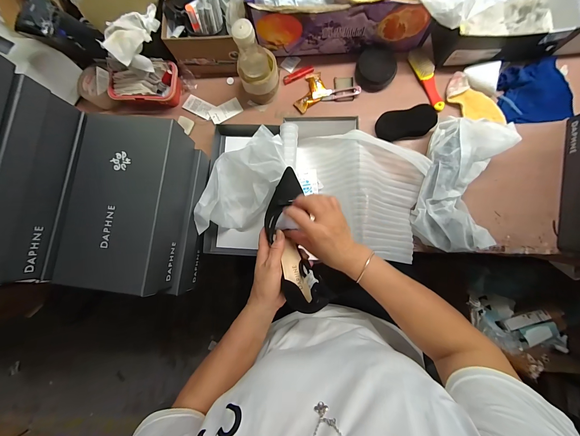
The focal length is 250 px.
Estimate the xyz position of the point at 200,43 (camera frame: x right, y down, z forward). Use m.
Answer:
(-0.204, -0.398, 0.579)

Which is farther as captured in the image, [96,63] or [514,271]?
[514,271]

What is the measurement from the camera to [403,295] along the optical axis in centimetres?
36.6

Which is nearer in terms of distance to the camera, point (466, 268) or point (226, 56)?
point (226, 56)

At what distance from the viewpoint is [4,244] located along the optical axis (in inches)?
14.14

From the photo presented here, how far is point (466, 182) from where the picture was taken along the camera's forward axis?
0.509 metres

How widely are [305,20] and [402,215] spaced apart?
0.457 m

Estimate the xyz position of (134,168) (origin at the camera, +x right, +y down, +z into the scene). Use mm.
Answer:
(-269, -86, 438)

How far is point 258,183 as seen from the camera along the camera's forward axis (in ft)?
1.724

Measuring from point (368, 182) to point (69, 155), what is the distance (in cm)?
54.3

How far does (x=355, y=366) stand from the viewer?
0.291 m

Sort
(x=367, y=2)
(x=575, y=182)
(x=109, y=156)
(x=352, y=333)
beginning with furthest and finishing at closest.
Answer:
1. (x=575, y=182)
2. (x=367, y=2)
3. (x=109, y=156)
4. (x=352, y=333)

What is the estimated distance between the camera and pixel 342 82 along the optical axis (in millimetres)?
626

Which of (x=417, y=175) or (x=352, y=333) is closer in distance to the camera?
(x=352, y=333)

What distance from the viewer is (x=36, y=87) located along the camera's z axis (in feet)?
1.239

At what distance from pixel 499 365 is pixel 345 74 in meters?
0.632

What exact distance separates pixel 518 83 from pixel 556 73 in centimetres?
11.0

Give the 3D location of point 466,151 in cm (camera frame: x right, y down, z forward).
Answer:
(34.4, -13.0, 49.5)

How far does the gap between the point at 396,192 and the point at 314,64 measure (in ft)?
1.269

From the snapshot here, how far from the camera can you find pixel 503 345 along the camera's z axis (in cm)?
79.0

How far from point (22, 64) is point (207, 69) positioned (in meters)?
0.375

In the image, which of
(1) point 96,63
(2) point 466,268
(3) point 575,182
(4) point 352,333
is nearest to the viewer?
(4) point 352,333

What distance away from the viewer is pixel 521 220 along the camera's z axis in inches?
22.19
